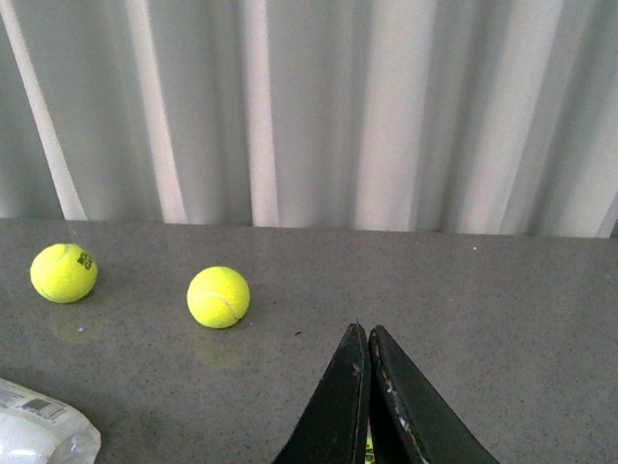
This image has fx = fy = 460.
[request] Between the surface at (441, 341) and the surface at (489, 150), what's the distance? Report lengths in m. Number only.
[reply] 0.298
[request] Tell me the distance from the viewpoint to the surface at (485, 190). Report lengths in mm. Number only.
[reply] 672
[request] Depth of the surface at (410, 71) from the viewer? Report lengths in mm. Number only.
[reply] 585
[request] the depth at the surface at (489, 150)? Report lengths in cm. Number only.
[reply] 64.2
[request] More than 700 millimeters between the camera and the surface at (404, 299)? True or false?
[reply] false
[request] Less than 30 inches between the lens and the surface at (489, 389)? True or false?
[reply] true
